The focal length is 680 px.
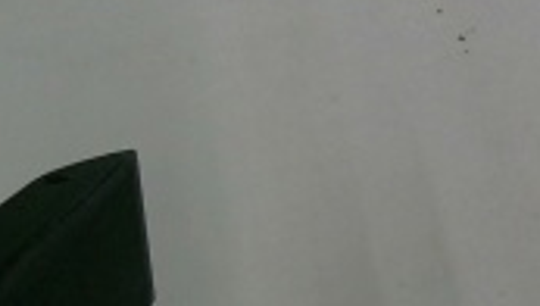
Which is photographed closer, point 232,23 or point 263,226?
point 263,226

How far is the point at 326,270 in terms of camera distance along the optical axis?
8.29 inches

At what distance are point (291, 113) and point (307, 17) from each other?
38 millimetres

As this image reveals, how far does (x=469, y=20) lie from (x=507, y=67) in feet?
0.07

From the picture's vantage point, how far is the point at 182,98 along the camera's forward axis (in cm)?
23.8

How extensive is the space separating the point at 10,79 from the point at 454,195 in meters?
0.15

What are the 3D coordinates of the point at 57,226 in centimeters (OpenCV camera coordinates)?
(-2.2, 0.8, 7.9)

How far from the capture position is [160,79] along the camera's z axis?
0.792ft

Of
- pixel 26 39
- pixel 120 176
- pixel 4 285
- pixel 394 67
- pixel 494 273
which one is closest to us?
pixel 4 285

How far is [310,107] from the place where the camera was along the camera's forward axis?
9.07 inches

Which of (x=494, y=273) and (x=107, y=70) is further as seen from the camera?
(x=107, y=70)

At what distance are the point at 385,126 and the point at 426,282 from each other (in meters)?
0.05

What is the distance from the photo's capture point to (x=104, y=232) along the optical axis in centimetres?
8.8

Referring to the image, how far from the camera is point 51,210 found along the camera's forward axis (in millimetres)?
82

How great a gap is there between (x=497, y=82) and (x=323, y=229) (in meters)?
0.08

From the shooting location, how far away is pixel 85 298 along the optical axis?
0.08 m

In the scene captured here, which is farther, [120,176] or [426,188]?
[426,188]

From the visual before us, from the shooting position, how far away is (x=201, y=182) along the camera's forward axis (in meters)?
0.23

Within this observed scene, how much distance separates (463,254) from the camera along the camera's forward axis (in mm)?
206

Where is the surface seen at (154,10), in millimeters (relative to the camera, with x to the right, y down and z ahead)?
(-39, -50, 252)

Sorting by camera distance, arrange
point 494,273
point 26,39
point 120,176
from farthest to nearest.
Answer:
point 26,39 > point 494,273 > point 120,176

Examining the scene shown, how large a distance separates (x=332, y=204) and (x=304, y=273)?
2.3cm

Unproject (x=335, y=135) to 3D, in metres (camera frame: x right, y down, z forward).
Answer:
(0.022, -0.006, 0.226)
